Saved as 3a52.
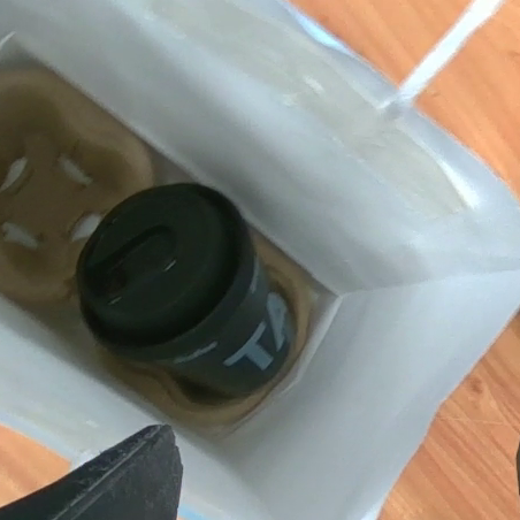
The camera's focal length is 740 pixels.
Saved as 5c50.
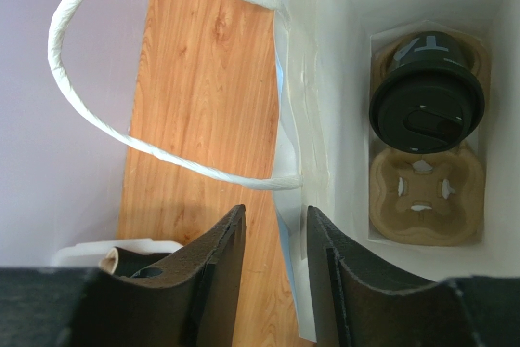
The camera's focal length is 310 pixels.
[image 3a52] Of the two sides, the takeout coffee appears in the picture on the left.
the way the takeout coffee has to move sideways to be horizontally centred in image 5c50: left.
